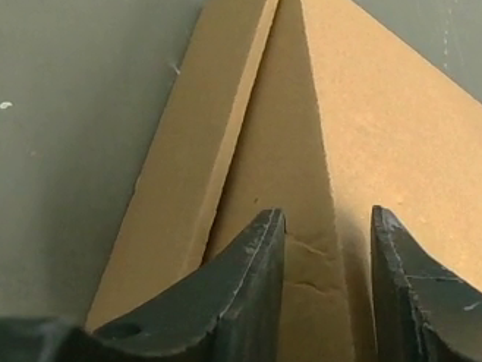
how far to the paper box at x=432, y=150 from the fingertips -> 8.6 cm
